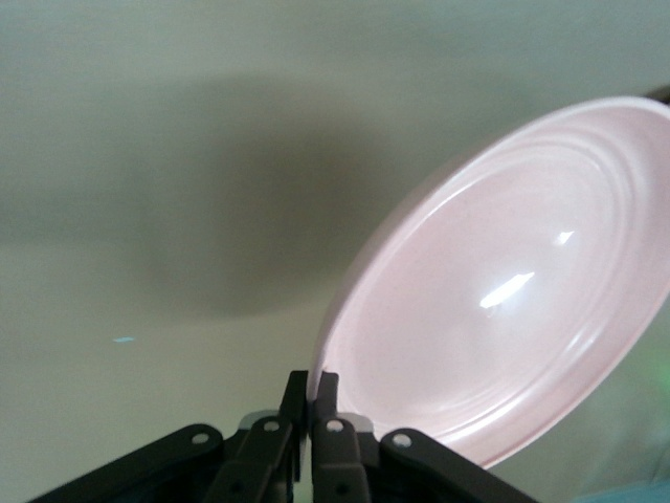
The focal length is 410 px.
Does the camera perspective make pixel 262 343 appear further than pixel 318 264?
Yes

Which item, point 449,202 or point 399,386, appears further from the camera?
point 399,386

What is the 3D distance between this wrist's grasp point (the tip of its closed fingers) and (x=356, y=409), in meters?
0.030

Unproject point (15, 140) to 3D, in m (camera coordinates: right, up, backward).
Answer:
(-0.217, 0.077, -0.271)

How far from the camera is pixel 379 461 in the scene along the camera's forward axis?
4.34 inches

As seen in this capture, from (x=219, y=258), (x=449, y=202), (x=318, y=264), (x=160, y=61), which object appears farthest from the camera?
(x=318, y=264)

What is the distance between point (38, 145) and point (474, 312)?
301 mm

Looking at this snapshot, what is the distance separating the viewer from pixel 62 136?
27.5 centimetres

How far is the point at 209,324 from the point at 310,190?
163 millimetres

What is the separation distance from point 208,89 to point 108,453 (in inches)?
16.40

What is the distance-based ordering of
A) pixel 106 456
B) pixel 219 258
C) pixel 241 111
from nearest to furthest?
pixel 241 111 < pixel 219 258 < pixel 106 456

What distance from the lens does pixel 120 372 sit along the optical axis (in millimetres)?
395

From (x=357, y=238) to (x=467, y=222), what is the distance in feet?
0.676

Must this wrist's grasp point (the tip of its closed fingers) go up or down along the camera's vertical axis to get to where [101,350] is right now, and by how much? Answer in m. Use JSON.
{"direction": "down", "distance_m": 0.026}

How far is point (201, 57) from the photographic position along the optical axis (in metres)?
0.268

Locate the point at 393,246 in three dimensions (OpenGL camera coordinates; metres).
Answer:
(0.019, 0.003, -0.143)

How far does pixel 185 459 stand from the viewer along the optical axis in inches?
4.06

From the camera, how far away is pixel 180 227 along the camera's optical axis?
328 mm

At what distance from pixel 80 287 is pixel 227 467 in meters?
0.310

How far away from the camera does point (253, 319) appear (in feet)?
1.289

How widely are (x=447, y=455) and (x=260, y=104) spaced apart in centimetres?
26.0

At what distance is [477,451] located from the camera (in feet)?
0.747

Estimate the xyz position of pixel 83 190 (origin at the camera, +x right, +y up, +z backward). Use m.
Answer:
(-0.188, 0.048, -0.296)

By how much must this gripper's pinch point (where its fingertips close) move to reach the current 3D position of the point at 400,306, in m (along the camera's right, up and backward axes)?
(0.037, 0.041, -0.011)

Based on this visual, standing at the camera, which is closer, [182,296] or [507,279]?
[507,279]

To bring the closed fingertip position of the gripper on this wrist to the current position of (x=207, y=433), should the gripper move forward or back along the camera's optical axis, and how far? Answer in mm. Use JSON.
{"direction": "back", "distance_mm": 50}

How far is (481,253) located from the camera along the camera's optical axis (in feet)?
0.584
